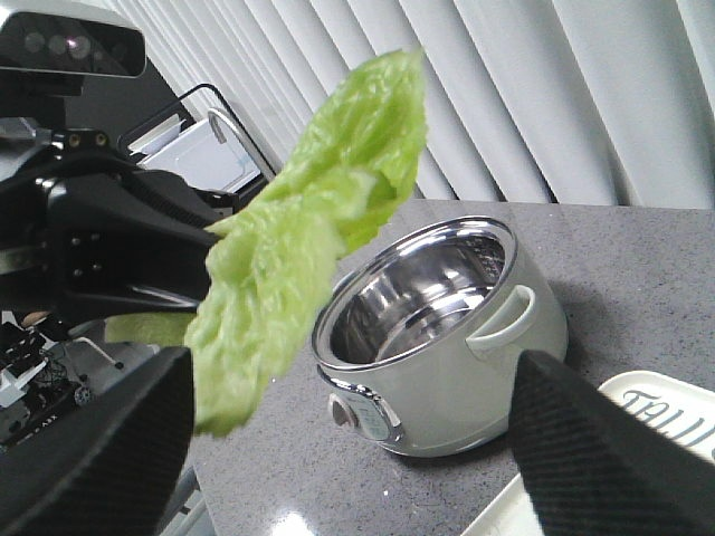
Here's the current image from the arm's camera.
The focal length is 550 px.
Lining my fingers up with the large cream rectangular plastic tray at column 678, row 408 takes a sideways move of 26 cm right.
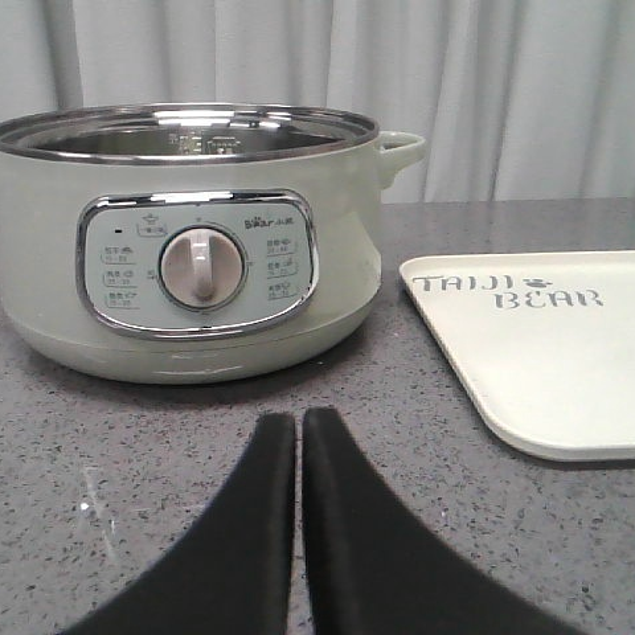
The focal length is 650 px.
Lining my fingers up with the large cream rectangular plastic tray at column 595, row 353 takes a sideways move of 19 cm right.
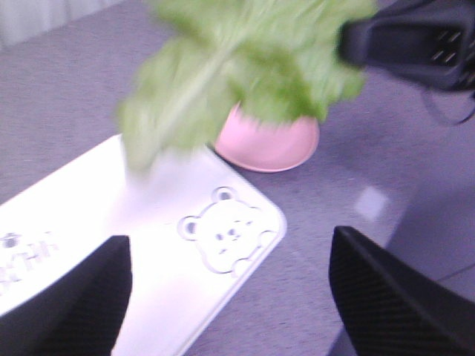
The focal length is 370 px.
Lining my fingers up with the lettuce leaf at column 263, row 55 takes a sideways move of 2 cm right.
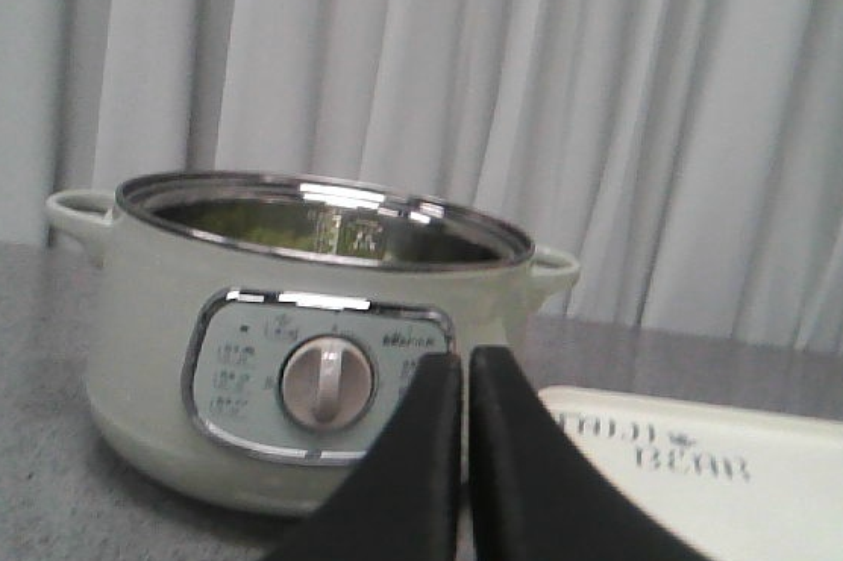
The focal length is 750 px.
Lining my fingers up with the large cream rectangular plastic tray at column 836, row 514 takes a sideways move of 23 cm right.
